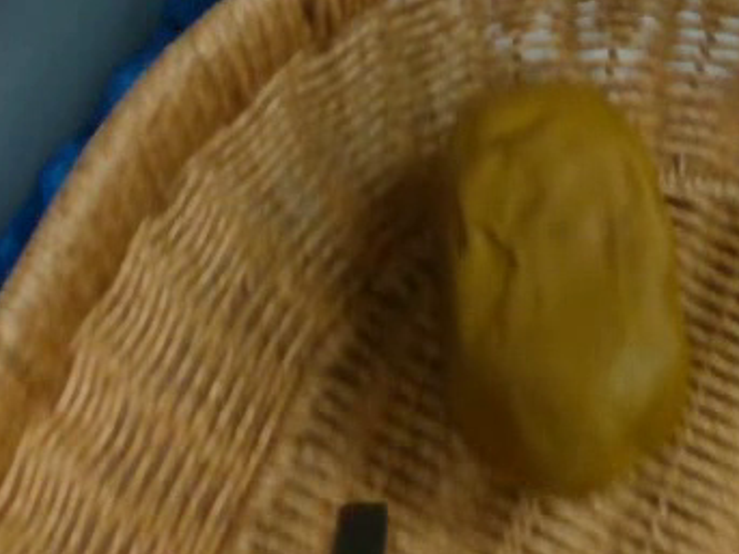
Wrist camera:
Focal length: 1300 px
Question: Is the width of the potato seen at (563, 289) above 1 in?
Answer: Yes

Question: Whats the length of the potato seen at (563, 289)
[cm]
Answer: Somewhere around 9.0 cm.

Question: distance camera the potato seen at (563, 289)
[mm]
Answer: It's roughly 262 mm from the lens.

